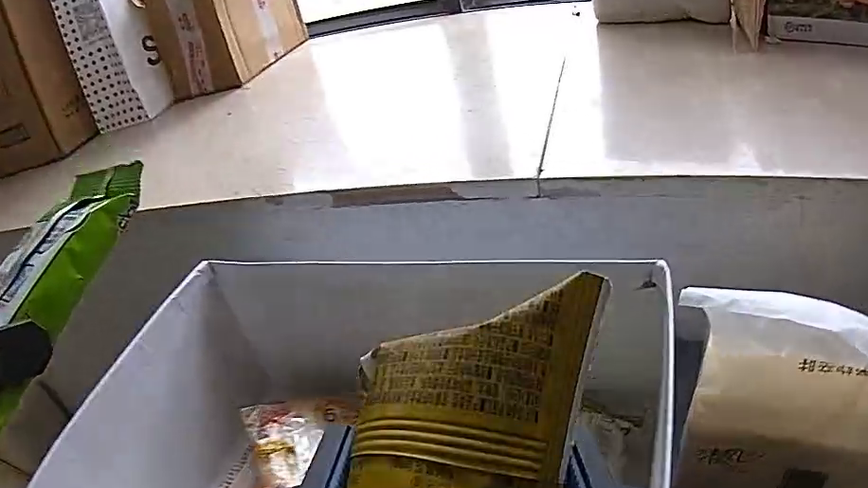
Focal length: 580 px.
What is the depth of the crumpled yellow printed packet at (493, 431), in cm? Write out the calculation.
Real span ~ 4.0 cm
Edges: (361, 401), (566, 448)
Span in pixels = sqrt((566 - 361)**2 + (448 - 401)**2) = 210 px
Distance from the camera = focal length * real span / span in pixels = 580 * 4.0 / 210 = 11.0 cm
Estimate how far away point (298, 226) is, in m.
0.410
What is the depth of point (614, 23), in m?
0.606
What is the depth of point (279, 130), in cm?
51.4
